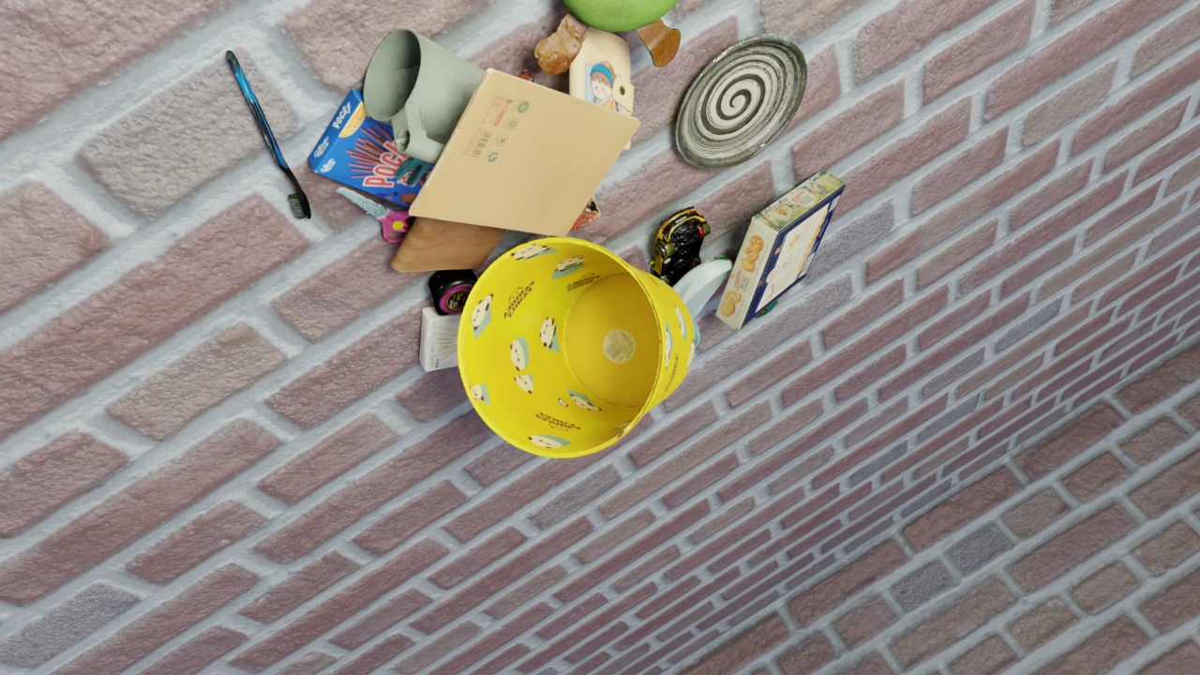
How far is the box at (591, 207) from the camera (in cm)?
88.8
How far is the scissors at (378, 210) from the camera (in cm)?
87.7
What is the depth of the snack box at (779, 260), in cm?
119.6
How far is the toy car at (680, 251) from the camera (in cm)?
113.6
